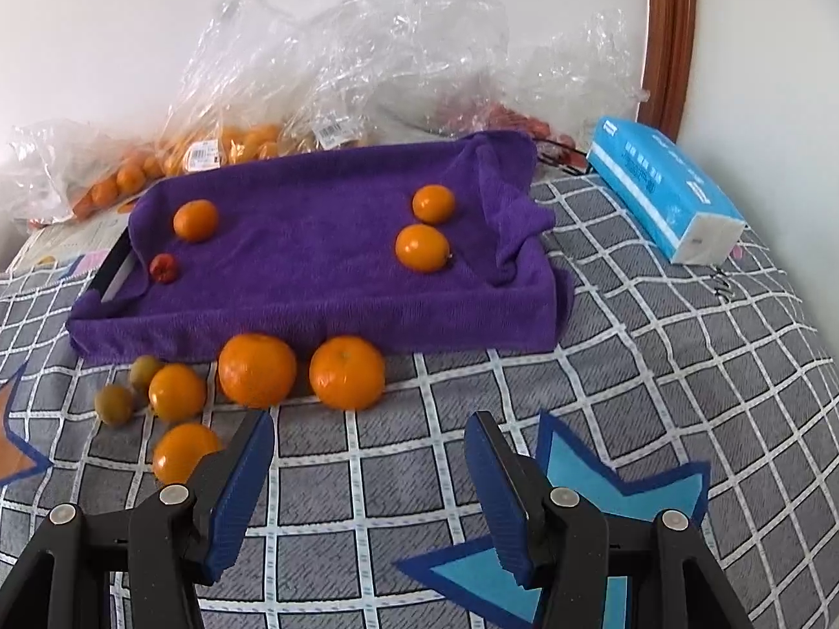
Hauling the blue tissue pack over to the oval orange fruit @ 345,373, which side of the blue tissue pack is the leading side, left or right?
left
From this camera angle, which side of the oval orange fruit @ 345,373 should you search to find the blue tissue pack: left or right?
right
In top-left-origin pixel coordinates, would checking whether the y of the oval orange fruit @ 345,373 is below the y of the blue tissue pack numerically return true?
no
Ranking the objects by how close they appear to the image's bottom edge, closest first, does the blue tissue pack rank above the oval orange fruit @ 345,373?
no
